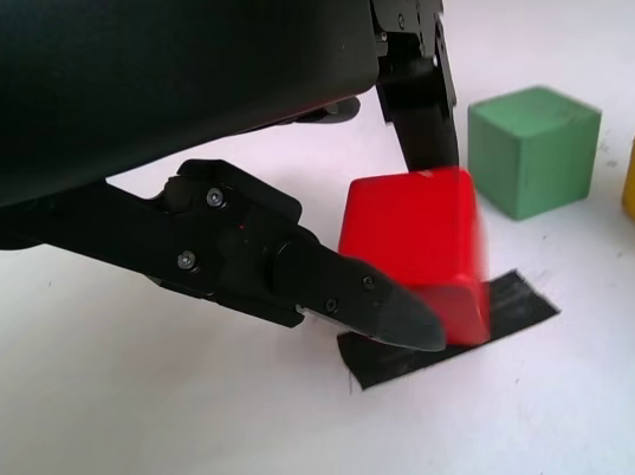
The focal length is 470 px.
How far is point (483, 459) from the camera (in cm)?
13.5
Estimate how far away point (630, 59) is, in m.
0.297
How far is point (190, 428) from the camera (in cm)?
15.4
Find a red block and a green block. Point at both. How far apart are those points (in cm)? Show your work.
Red block: at (436, 264), depth ≈ 13.1 cm
Green block: at (533, 136), depth ≈ 18.0 cm
Difference in the image plane ≈ 6.4 cm
Depth difference = 18.0 - 13.1 = 4.9 cm
Straight-line distance = √(difference in the image plane² + depth difference²) = √(6.4² + 4.9²) = 8.1 cm
